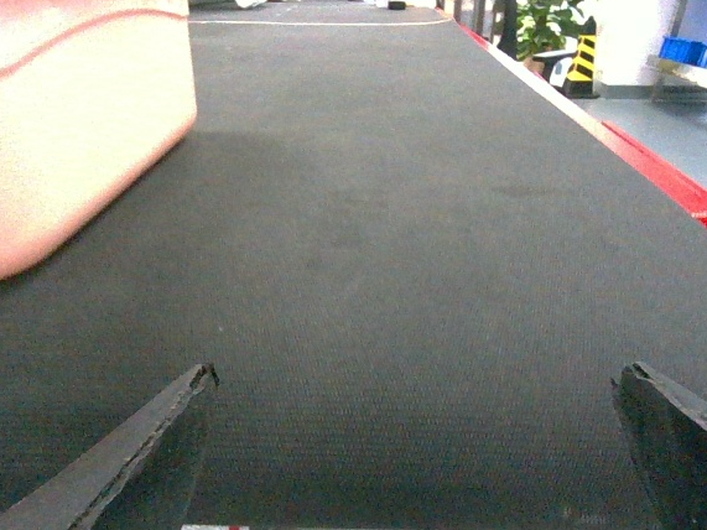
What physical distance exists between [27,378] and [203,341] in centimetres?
7.1

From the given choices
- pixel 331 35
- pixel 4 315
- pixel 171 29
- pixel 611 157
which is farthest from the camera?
pixel 331 35

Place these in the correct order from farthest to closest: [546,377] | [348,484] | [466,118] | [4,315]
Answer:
[466,118], [4,315], [546,377], [348,484]

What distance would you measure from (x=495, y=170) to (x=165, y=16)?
26.9 centimetres

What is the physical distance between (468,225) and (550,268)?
0.061 meters

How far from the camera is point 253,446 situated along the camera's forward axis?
188mm

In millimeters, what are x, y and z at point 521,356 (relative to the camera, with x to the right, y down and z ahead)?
(74, 40, 215)

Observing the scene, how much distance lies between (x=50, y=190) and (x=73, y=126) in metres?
0.036

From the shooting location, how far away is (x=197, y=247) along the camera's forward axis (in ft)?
0.954

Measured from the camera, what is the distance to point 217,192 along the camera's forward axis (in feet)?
1.165

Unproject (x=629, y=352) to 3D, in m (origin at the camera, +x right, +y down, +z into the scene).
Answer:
(0.123, 0.039, 0.217)

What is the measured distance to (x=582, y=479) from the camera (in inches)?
7.21

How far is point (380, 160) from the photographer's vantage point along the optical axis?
0.415 m

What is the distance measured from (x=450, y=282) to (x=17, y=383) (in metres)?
0.199

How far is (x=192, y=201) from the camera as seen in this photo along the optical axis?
34.3cm

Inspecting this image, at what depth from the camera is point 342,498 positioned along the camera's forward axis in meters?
0.183

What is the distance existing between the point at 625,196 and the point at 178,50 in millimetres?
349

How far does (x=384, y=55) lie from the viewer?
90.0 centimetres

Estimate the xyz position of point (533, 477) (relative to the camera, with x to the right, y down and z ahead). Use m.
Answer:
(0.068, 0.080, 0.184)

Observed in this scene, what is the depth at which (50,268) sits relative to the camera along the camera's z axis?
272 millimetres

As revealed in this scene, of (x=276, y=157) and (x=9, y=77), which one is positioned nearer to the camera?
(x=9, y=77)

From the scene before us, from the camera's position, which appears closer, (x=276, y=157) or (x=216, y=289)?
(x=216, y=289)

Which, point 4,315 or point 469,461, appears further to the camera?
point 4,315
